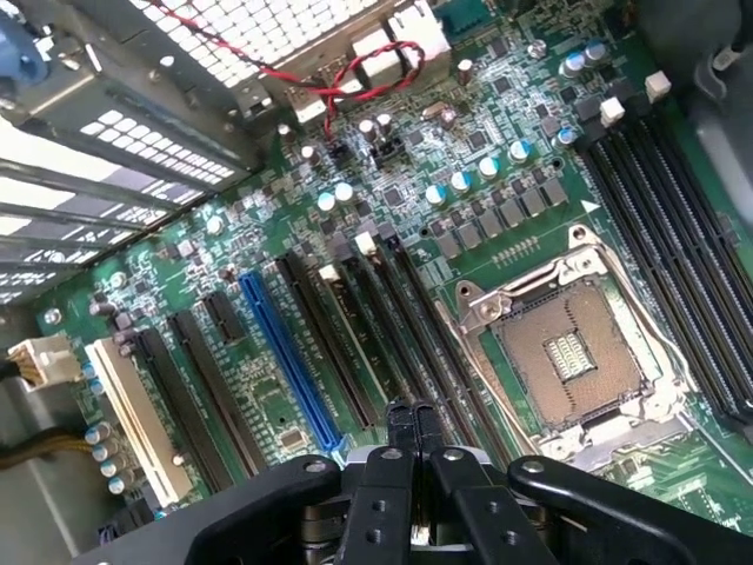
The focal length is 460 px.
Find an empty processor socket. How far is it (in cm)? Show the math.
Location: (570, 352)
Endpoints: (541, 299), (599, 414)
Span in the image = sqrt((599 - 541)**2 + (414 - 299)**2) = 129 px
Actual span ~ 5.7 cm
Depth = focal length * actual span / span in the image = 460 * 5.7 / 129 = 20.3 cm
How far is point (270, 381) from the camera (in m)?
0.226
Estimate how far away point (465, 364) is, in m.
0.213
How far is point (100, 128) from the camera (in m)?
0.133
